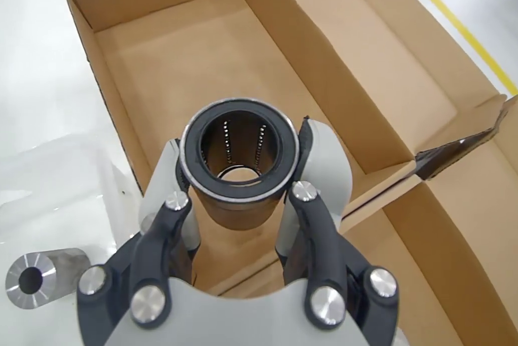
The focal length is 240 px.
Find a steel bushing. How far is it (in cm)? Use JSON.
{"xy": [35, 277], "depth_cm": 16.3}
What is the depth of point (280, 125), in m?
0.112
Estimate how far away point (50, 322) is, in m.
0.191
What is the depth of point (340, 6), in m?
0.300
